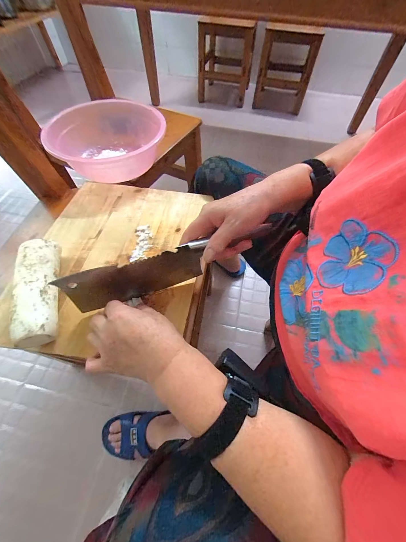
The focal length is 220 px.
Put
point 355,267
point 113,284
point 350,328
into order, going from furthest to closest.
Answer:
point 113,284 → point 355,267 → point 350,328

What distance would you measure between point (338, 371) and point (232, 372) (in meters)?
0.125

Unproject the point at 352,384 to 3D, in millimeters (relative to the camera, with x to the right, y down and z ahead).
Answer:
(113, 86, 168)

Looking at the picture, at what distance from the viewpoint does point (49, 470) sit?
58.2 cm

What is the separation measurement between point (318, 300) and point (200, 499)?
0.227m

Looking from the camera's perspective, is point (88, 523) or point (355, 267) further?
point (88, 523)

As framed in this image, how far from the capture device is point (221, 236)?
0.926ft

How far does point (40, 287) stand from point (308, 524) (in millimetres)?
381

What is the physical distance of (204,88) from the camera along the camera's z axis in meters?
1.638

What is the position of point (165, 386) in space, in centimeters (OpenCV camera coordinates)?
(-3.8, 11.7, 23.3)

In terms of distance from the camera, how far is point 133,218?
1.466ft

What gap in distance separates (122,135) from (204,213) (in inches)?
19.24

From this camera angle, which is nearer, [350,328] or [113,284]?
[350,328]

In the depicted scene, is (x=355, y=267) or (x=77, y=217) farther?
(x=77, y=217)

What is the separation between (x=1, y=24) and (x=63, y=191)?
6.814 feet

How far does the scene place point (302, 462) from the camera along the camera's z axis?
19.4 cm

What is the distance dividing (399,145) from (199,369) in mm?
281

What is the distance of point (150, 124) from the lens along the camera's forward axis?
554mm

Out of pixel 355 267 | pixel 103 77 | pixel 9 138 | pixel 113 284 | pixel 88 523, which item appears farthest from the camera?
pixel 103 77

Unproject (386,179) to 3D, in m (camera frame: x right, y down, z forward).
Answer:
(0.154, -0.077, 0.178)

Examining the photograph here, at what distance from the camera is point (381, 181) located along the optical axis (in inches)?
7.17

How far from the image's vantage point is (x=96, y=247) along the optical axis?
410mm

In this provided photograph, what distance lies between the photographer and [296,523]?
17.9 centimetres
